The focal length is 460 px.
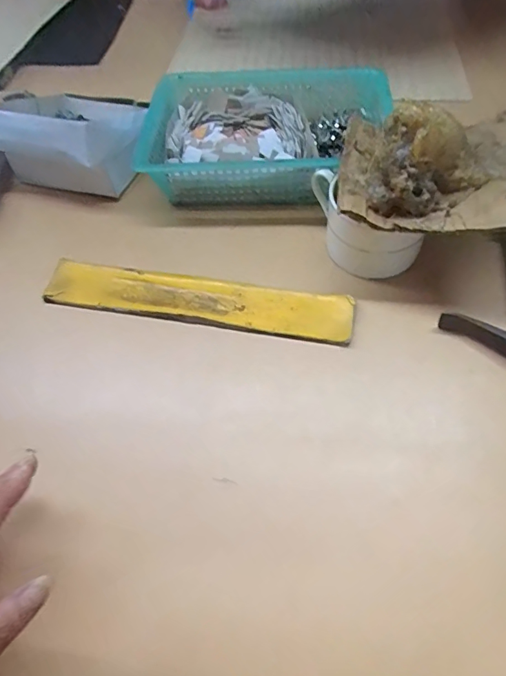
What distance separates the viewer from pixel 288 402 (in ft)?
1.14

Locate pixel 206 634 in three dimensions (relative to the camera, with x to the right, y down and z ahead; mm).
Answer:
(-27, 174, 269)

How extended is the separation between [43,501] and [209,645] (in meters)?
0.16

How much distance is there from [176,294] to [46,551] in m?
0.22

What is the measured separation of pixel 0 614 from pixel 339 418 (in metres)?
0.23

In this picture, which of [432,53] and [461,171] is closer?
[461,171]

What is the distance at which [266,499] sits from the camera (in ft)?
1.01

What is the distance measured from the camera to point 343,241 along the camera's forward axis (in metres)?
0.38

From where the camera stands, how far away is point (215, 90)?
1.608 feet

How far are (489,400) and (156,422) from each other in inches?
10.20

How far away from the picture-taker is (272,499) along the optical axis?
30.8cm

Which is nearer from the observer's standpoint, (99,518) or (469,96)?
(99,518)

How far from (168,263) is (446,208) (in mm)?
290

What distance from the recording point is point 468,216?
0.34 metres

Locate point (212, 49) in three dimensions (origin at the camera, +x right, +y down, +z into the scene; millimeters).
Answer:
(-56, -391, 622)

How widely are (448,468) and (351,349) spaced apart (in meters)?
0.11

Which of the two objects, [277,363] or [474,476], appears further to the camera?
[277,363]

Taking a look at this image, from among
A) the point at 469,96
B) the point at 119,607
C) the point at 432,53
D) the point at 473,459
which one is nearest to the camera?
the point at 119,607

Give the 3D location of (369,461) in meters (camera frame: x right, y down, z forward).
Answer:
(0.080, 0.085, 0.317)

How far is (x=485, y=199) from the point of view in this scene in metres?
0.34

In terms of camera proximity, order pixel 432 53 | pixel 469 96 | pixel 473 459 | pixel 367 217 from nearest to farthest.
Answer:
pixel 473 459 → pixel 367 217 → pixel 469 96 → pixel 432 53

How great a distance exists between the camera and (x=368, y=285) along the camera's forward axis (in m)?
0.40

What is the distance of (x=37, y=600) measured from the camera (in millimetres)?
249
